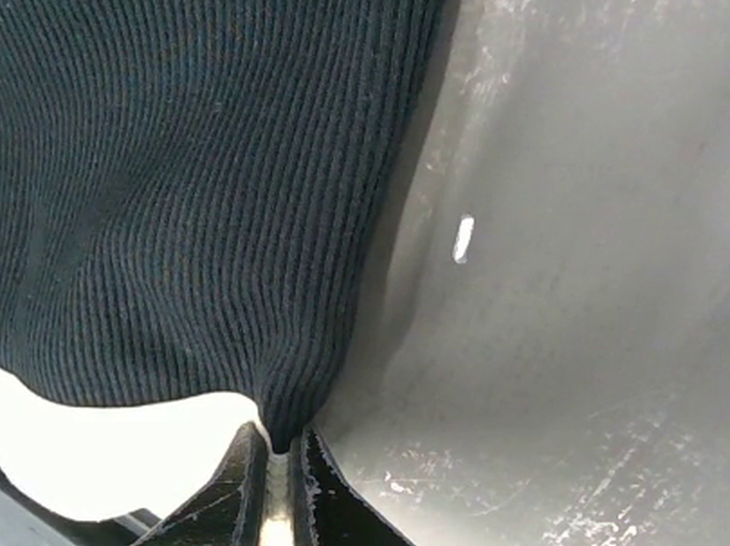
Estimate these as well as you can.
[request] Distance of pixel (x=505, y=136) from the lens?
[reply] 104 mm.
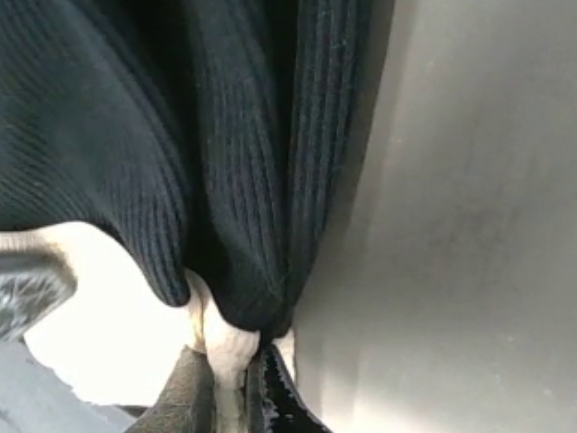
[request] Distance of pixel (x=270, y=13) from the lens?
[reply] 99 mm.
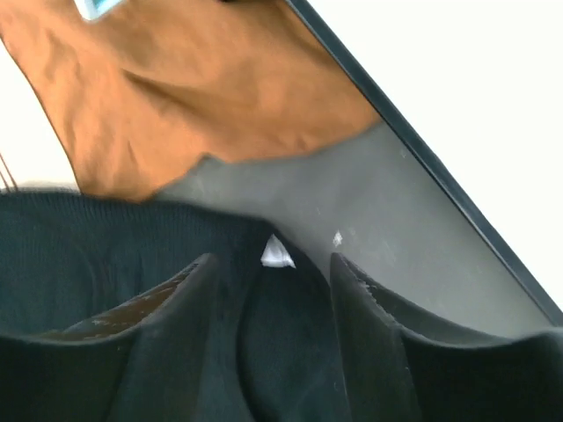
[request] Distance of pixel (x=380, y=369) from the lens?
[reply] 80 mm.
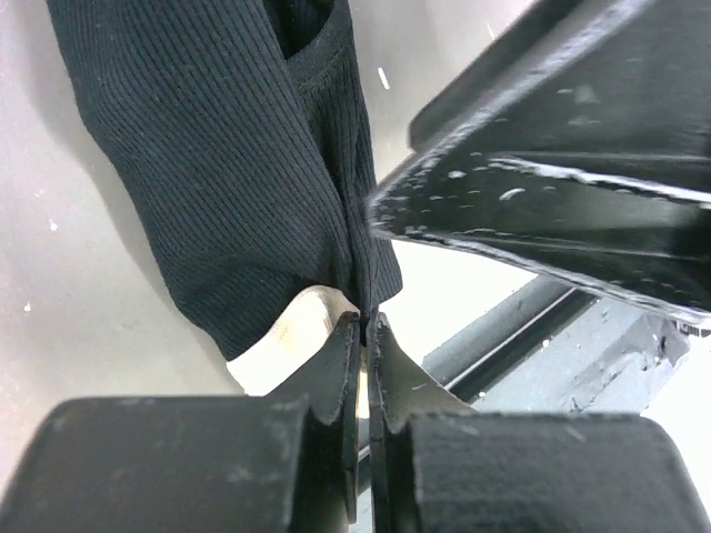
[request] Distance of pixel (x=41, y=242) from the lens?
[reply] 115 mm.
